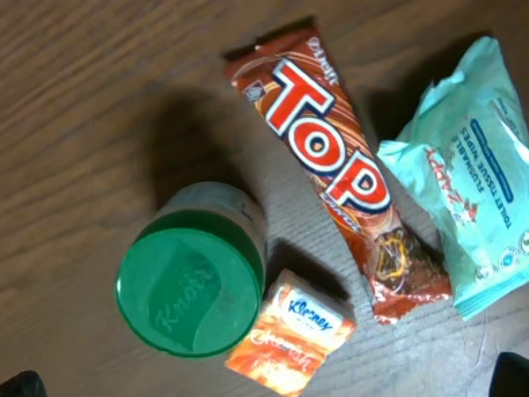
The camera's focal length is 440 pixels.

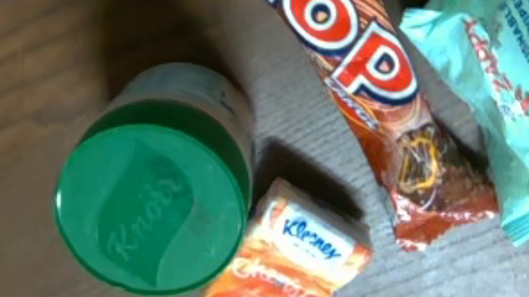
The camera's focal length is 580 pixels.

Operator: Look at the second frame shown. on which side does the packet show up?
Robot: Right.
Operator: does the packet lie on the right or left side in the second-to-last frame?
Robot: Right.
